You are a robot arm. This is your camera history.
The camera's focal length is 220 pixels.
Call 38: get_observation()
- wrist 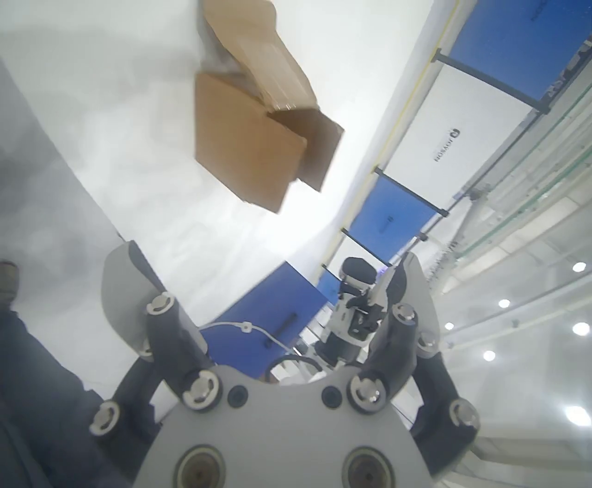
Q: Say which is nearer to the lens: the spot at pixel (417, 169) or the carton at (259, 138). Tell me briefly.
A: It's the carton at (259, 138).
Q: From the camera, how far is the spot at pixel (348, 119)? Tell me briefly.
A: About 425 mm from the camera.
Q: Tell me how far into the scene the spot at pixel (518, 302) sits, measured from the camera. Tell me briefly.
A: 3902 mm.
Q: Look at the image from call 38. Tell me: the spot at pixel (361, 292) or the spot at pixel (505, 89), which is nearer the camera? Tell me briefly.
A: the spot at pixel (361, 292)
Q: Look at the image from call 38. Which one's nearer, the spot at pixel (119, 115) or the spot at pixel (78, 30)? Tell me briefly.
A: The spot at pixel (78, 30) is closest.
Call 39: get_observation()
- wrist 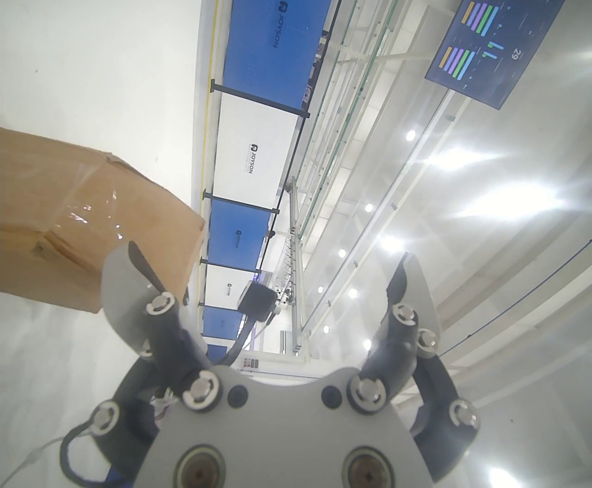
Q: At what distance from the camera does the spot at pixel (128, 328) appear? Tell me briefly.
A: Maybe 80 mm.
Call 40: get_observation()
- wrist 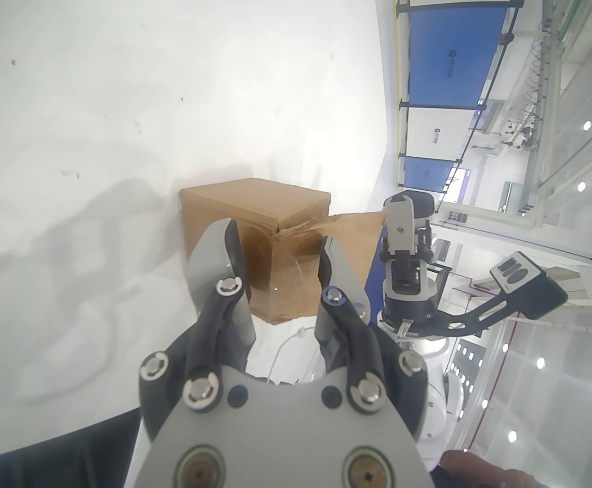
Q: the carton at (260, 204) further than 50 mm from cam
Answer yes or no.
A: yes
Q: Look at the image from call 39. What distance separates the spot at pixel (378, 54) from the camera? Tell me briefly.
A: Maybe 3777 mm.
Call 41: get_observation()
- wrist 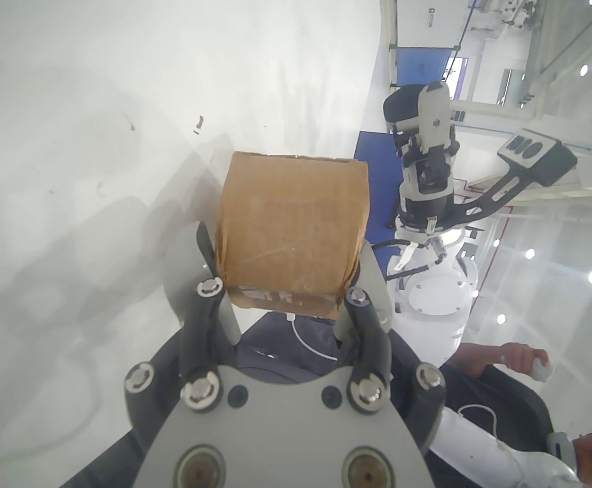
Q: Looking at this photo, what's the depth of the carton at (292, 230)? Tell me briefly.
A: Approximately 110 mm.
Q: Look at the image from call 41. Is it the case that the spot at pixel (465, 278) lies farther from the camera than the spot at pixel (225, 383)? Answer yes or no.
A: yes
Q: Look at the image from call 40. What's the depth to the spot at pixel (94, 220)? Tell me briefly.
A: I'd estimate 116 mm.
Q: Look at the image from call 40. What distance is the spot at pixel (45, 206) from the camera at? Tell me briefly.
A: Roughly 97 mm.
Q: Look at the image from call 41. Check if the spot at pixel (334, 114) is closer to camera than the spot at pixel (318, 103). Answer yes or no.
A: no
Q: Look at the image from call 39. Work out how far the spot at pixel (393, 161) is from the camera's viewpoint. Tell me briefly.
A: The depth is 4417 mm.
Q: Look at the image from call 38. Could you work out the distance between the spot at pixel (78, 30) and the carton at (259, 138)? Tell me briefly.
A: ~126 mm
